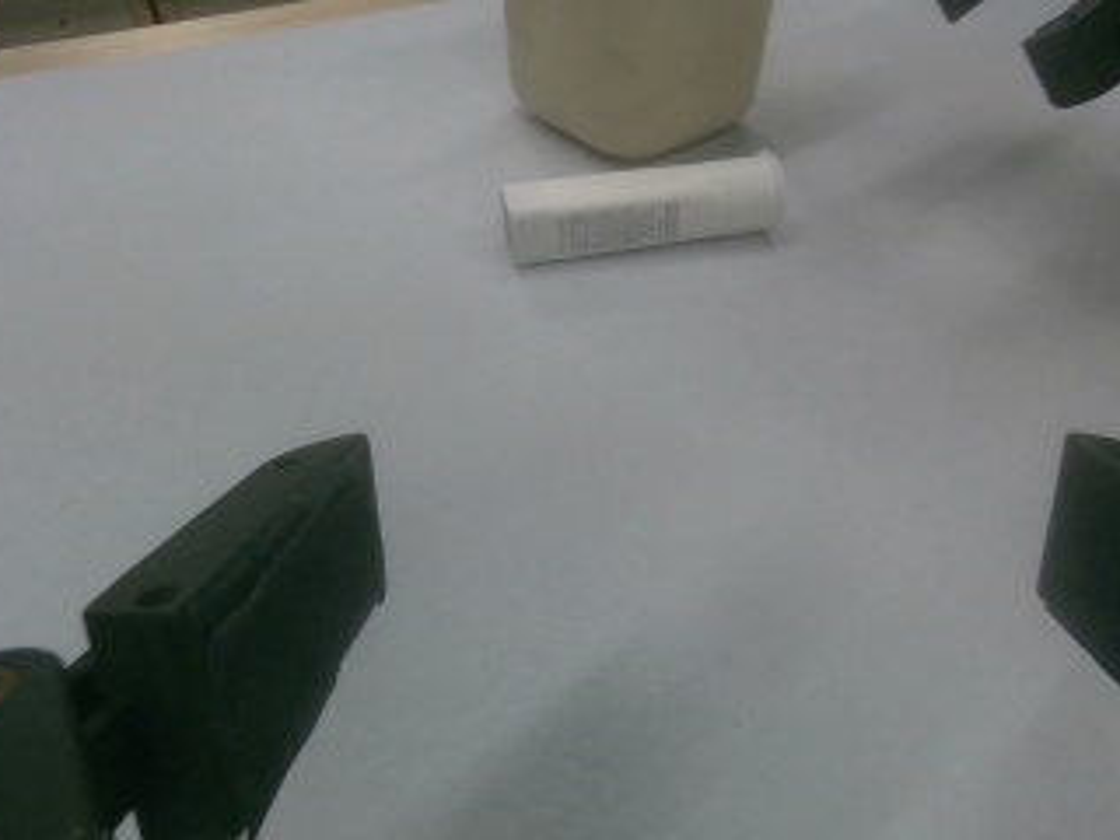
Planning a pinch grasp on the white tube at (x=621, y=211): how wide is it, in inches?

1

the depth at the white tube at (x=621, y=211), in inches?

9

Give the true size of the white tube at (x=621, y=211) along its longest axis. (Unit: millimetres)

89

